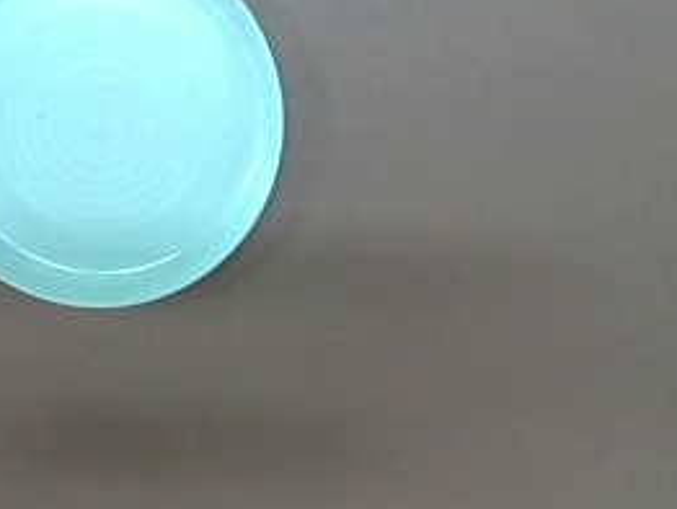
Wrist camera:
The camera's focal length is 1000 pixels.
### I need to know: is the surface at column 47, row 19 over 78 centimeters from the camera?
no

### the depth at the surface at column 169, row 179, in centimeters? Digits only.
50.8

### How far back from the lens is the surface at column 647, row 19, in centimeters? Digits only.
52.6

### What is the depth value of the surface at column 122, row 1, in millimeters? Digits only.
489

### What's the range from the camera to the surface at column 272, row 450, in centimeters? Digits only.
54.7

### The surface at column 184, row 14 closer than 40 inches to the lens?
yes

